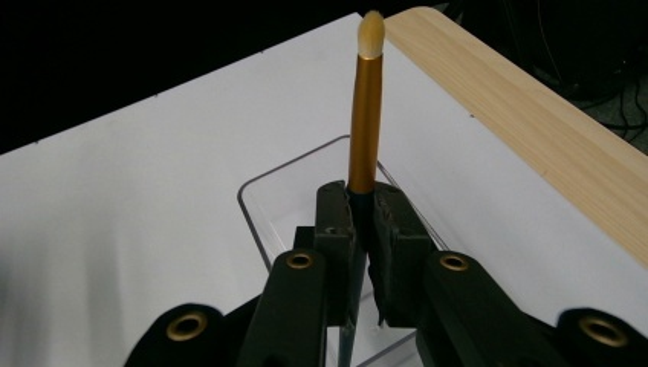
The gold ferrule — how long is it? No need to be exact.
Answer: 4 cm
